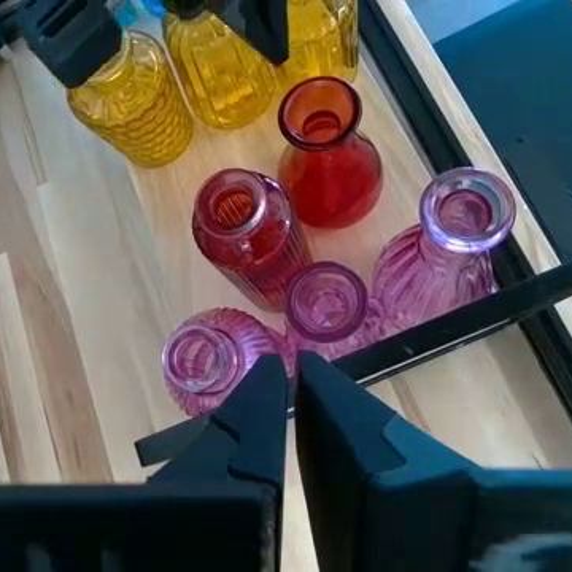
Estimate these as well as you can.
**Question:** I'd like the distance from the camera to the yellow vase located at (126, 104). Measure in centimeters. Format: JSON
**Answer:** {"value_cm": 32.5}

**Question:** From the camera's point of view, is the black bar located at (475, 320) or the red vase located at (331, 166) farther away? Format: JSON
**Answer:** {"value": "red vase"}

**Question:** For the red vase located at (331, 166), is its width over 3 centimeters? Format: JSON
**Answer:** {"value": true}

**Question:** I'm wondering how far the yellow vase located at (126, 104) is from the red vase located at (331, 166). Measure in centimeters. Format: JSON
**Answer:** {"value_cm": 13.7}

